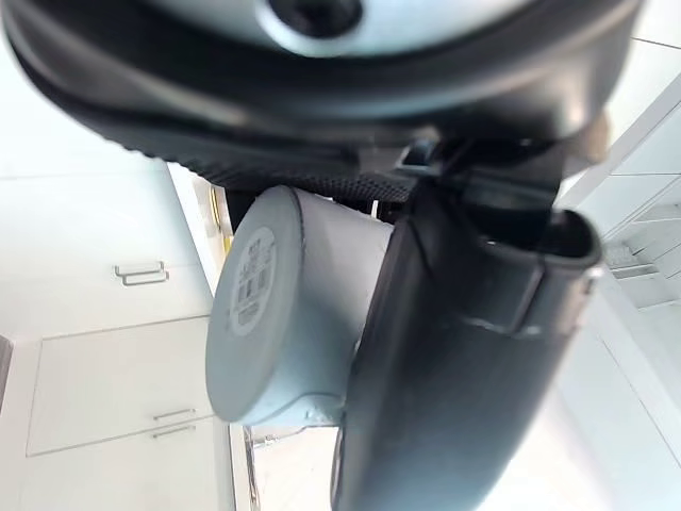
Question: Work out how far the surface at 363,456 is from the surface at 402,470.
Answer: 0.9cm.

Question: Depth to the surface at 410,178, please.
(A) 46.6cm
(B) 24.0cm
(C) 12.3cm
(D) 6.3cm
Answer: D

Question: Checking: how far is the surface at 402,470 from my camera right now?
(A) 6.5cm
(B) 3.4cm
(C) 1.8cm
(D) 0.9cm
Answer: A

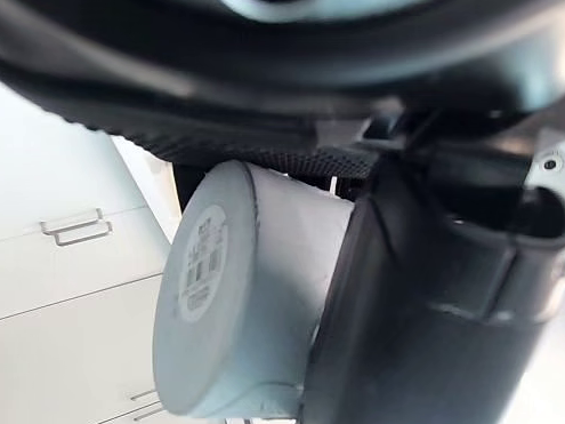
Question: Work out how far the surface at 546,109 is from the surface at 553,89.
Answer: 0.3cm.

Question: Depth to the surface at 219,198, please.
(A) 11.7cm
(B) 36.0cm
(C) 20.5cm
Answer: A

Question: Checking: how far is the surface at 257,313 from my camera right now?
(A) 4.8cm
(B) 2.6cm
(C) 8.9cm
Answer: C

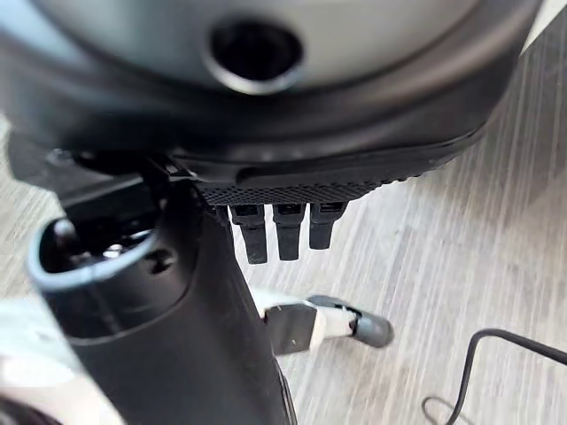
Question: Work out how far the surface at 96,405 is from the surface at 528,232.
(A) 43.8cm
(B) 87.2cm
(C) 173.7cm
Answer: B

Question: Depth to the surface at 413,321, please.
(A) 61.3cm
(B) 96.6cm
Answer: A

Question: Checking: how far is the surface at 106,387 from my camera right now?
(A) 4.0cm
(B) 2.5cm
(C) 6.4cm
(D) 1.6cm
Answer: C

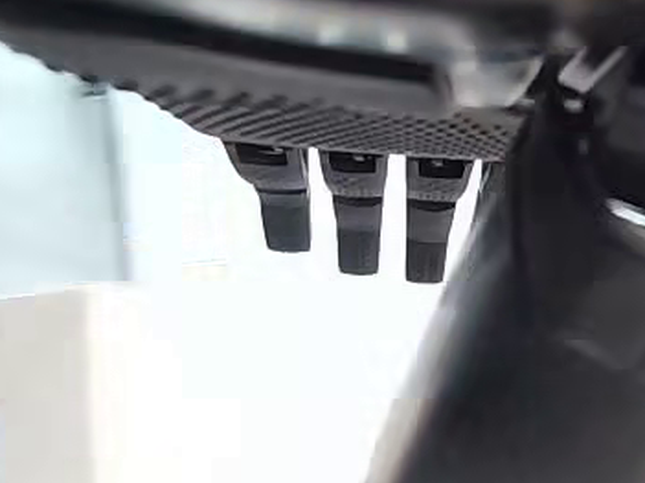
Question: Work out how far the surface at 410,151 is from the surface at 583,125.
(A) 6.0cm
(B) 1.1cm
(C) 2.0cm
(D) 3.5cm
Answer: D

Question: Depth to the surface at 436,379, please.
(A) 6.6cm
(B) 10.1cm
Answer: A

Question: Checking: how far is the surface at 522,401 from my camera right now?
(A) 10.3cm
(B) 5.8cm
Answer: B

